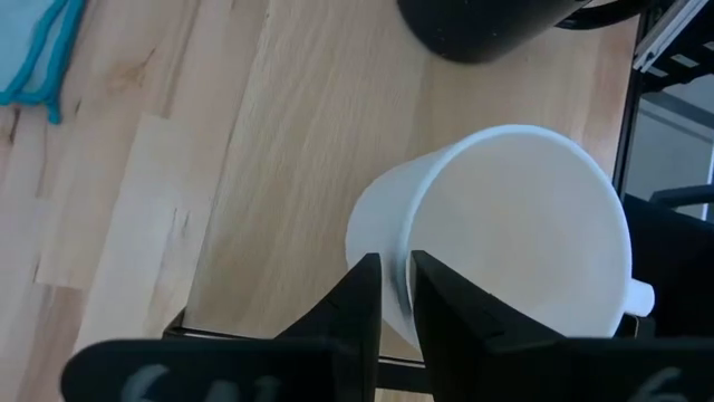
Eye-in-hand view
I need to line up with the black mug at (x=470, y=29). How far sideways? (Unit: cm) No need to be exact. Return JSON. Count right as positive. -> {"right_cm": 4}
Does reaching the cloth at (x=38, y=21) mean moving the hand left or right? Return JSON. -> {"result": "left"}
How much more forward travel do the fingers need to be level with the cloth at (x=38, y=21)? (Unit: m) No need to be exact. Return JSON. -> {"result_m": 0.19}
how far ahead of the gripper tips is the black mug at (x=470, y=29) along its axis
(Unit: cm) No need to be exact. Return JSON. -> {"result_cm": 10}
